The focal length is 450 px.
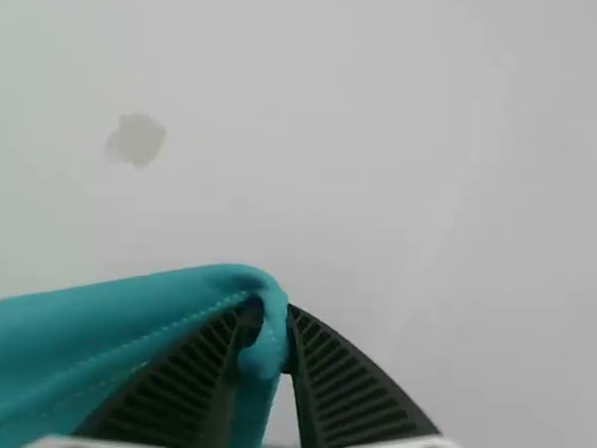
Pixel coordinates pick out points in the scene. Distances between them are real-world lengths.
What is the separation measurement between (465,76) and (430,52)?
0.057 metres

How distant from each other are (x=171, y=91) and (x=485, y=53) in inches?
15.99

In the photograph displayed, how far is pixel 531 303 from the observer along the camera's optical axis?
606 mm

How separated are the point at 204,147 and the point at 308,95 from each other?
0.492 ft

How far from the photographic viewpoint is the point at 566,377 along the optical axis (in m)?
0.602

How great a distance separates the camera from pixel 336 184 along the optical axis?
1.981 ft

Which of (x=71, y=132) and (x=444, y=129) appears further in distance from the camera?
(x=444, y=129)

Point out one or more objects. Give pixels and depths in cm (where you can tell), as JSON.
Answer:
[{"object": "teal shirt", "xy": [105, 331]}, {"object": "pale wall", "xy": [423, 138], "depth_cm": 60.1}]

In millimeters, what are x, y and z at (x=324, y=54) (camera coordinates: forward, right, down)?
(577, 34, -216)

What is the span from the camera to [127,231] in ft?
1.860

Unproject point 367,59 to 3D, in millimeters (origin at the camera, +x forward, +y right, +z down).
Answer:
(581, 89, -212)

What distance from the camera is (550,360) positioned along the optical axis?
60.1 centimetres

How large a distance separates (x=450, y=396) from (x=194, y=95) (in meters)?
0.516

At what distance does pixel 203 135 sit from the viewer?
56.8cm

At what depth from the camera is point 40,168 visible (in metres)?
0.529

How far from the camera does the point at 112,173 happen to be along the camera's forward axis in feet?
1.806
